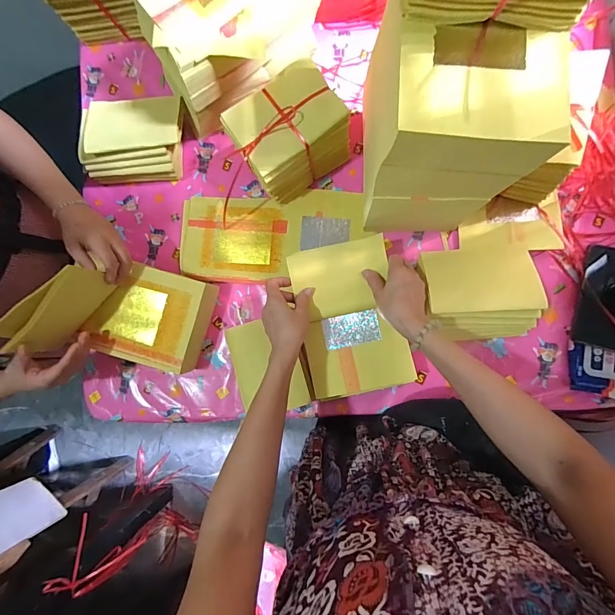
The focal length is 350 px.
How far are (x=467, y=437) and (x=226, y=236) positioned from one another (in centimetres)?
50.9

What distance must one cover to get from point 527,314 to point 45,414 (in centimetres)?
171.2

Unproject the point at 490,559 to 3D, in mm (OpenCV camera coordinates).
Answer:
(124, 171, 240)

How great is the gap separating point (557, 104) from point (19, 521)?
4.721ft

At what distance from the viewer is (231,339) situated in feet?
2.054

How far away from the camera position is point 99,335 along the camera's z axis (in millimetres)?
591

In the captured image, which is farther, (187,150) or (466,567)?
(187,150)

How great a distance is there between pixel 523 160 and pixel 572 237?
285 mm

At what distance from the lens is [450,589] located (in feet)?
0.761

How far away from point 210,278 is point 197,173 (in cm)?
20.4

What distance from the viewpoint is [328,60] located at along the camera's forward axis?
655 millimetres

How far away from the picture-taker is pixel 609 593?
251mm

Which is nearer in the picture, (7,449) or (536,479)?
(536,479)

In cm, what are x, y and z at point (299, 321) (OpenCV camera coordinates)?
(-1.1, 2.0, 50.9)

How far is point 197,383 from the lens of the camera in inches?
25.71

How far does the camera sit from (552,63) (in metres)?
0.339

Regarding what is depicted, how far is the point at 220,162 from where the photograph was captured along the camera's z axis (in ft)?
2.208

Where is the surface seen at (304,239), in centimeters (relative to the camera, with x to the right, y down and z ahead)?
(-0.5, -12.6, 65.1)

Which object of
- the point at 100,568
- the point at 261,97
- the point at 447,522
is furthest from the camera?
the point at 100,568

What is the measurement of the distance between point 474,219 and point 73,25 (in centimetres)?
80.7

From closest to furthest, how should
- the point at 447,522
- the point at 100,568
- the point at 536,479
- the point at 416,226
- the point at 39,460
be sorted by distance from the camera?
the point at 447,522
the point at 536,479
the point at 416,226
the point at 100,568
the point at 39,460

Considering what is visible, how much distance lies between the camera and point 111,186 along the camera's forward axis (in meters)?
0.685

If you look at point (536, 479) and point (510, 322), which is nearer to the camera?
point (536, 479)
